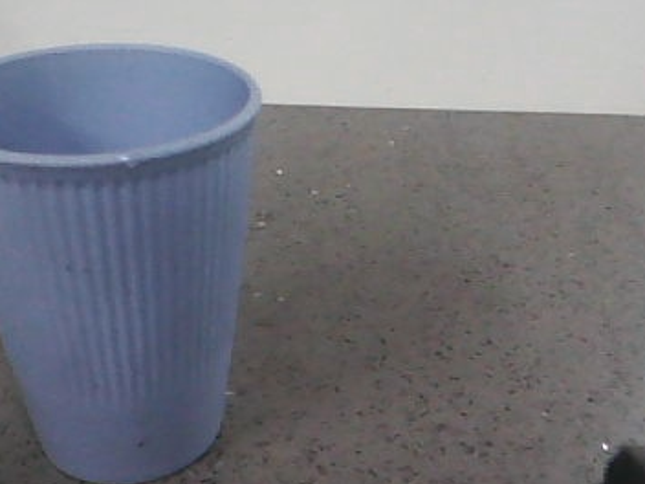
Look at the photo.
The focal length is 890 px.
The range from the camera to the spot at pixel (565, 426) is 28.5 cm.
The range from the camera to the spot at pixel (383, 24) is 51.5 cm.
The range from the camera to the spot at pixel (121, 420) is 23.9 cm.
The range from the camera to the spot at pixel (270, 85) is 53.2 cm.
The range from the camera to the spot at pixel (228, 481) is 25.8 cm.
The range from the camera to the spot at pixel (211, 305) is 23.1 cm.
